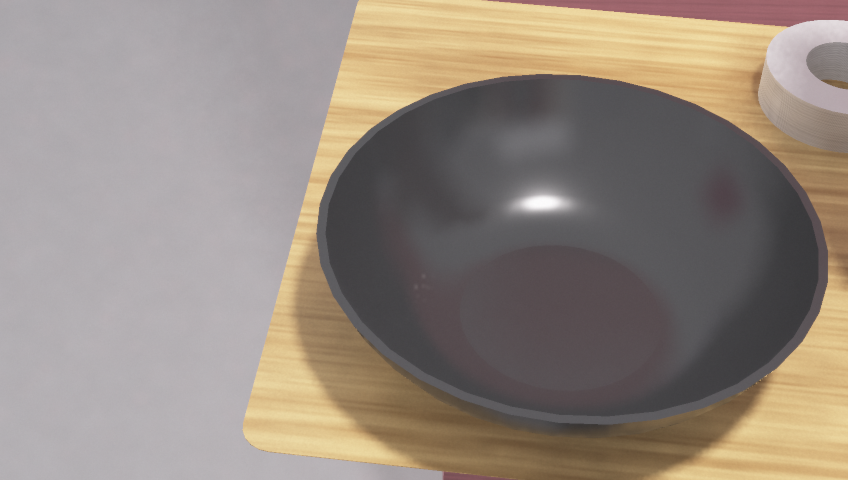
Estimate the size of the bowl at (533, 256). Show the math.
Actual span ≈ 16.2 cm
Opposite edges: (319, 256), (827, 256)
Span in pixels = 827 - 319 = 508 px
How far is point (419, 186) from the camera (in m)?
0.525
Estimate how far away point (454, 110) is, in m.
0.531
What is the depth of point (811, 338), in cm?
50.7
